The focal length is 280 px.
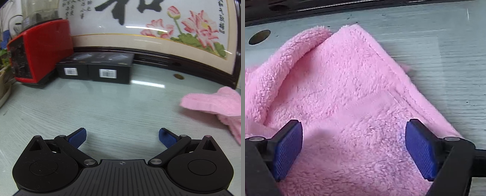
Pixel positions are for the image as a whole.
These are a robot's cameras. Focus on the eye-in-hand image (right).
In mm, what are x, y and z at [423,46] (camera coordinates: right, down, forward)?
(52, -46, 245)

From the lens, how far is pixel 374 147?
0.151 m

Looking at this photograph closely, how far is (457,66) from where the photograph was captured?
21.6 cm

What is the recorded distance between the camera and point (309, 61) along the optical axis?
20.8 centimetres

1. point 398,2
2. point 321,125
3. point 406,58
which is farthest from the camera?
point 398,2

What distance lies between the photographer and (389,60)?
18.9cm

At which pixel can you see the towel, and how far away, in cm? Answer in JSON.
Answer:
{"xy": [334, 94], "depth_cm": 18.9}

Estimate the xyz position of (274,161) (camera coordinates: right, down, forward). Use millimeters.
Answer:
(-33, 24, 97)

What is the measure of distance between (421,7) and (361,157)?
0.205m

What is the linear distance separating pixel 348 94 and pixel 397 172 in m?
0.067

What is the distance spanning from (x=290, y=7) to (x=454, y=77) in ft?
0.801

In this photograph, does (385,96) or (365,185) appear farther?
(385,96)

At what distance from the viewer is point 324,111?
18.1 cm

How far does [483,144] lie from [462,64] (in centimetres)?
7.7

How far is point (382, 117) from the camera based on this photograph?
0.166m

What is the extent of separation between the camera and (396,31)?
10.78 inches

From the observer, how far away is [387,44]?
10.34 inches

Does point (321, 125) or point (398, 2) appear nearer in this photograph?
point (321, 125)
